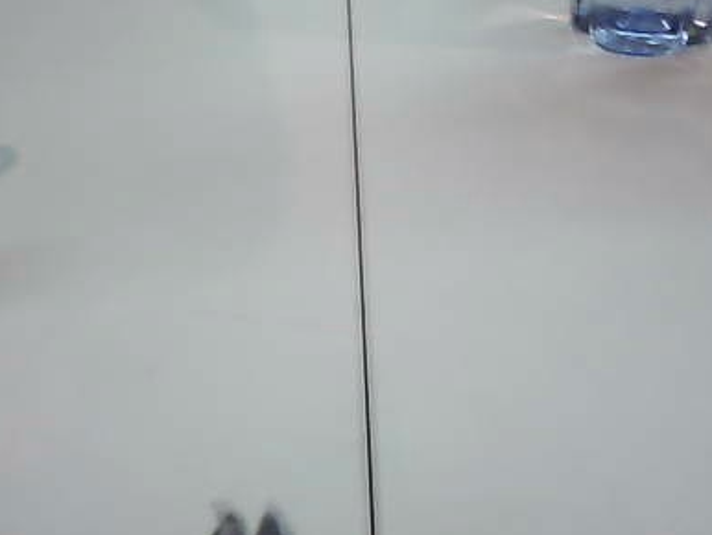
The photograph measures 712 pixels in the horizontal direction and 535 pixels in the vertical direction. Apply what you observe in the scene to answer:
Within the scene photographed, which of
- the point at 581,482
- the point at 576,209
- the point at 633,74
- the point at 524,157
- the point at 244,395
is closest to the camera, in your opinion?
the point at 581,482

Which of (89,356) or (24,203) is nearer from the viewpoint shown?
(89,356)

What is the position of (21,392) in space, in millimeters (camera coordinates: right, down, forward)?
(-100, 37, 252)

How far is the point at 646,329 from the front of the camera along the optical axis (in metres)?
0.253

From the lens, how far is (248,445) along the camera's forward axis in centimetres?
23.4

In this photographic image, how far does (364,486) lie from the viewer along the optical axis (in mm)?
224

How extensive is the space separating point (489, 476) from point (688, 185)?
13.7cm

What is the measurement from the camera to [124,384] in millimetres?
251

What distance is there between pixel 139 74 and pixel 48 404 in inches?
7.07

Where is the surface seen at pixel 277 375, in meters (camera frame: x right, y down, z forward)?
(-0.023, 0.032, 0.250)

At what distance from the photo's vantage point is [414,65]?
1.187 ft

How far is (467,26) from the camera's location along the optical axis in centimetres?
38.1

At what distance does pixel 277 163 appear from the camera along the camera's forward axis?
32.2 centimetres

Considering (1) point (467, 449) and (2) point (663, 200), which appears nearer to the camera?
(1) point (467, 449)

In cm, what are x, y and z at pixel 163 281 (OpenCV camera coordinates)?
(-6.5, 0.5, 28.0)

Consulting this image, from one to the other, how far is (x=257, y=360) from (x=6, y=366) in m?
0.078

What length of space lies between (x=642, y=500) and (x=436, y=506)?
2.00 inches

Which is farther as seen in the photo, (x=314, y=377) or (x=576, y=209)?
(x=576, y=209)

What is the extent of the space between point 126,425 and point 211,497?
1.40 inches

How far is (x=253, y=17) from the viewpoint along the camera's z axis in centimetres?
40.4

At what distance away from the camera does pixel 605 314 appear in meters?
0.258

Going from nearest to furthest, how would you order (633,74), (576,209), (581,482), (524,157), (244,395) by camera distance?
(581,482)
(244,395)
(576,209)
(524,157)
(633,74)

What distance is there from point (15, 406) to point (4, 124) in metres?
0.155
